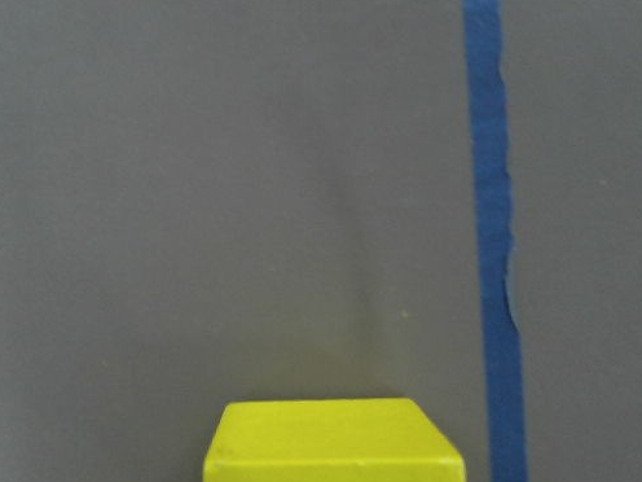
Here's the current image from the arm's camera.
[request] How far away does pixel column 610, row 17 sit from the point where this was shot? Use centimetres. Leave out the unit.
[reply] 17.6
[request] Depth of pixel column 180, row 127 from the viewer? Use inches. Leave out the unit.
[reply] 6.8
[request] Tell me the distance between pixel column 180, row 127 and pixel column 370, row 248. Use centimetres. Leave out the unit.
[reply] 6.5
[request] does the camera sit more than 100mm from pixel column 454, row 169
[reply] Yes
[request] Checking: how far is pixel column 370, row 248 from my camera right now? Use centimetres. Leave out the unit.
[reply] 17.4
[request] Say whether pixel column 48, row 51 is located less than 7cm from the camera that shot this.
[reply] No
